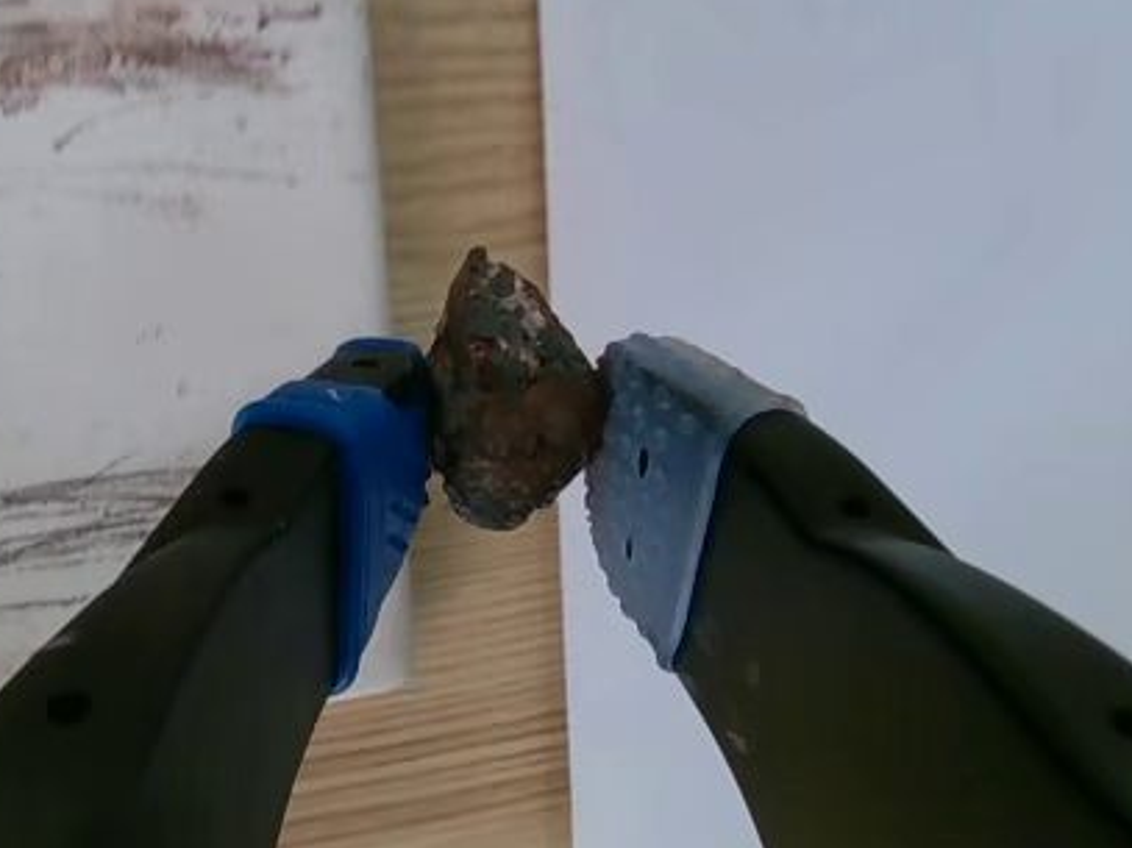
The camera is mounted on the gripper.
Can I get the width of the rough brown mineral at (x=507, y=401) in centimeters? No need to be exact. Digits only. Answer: 2
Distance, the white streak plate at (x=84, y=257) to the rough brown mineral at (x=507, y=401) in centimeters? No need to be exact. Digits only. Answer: 5
